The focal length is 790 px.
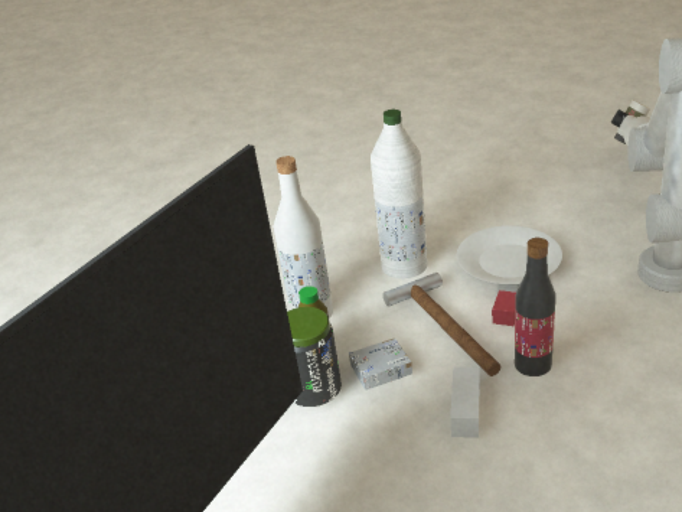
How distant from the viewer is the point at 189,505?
91.3 centimetres

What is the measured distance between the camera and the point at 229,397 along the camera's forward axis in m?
0.942

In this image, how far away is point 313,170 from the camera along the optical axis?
1881mm

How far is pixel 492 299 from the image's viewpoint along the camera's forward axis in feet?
4.579

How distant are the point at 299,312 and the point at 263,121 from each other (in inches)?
41.21

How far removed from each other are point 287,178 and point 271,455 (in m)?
0.424

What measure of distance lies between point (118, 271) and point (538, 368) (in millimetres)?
704

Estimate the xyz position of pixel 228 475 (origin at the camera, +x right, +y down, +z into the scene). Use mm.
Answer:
(-137, 268, 972)

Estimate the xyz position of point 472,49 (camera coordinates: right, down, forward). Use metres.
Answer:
(0.404, -0.632, 2.443)

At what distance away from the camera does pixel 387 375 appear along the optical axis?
48.77 inches

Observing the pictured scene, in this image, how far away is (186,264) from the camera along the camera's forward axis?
830 millimetres

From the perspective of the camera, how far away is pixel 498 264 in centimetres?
147.5

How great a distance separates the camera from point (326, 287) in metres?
1.373
